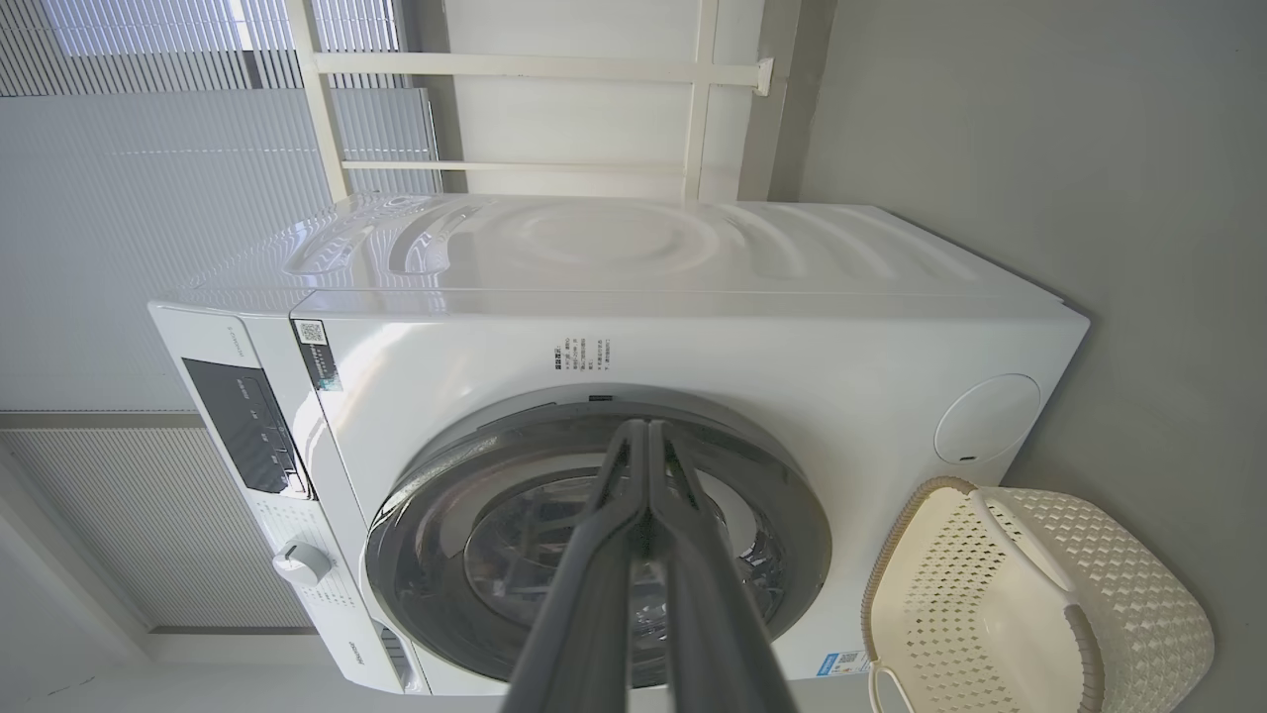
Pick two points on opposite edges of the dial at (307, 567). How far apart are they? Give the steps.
Physical span ≈ 5.2 cm
Opposite edges: (285, 545), (320, 580)
Span in pixels = √((320 − 285)² + (580 − 545)²) = 49 px
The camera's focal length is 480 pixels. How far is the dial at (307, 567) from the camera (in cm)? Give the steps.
Depth = focal length × physical span ÷ span in pixels = 480 × 5.2 ÷ 49 = 50.9 cm
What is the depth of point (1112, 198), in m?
0.394
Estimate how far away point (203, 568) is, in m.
1.532
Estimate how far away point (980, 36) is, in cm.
53.4
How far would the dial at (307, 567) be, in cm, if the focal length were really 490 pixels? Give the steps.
Depth = focal length × physical span ÷ span in pixels = 490 × 5.2 ÷ 49 = 52.0 cm
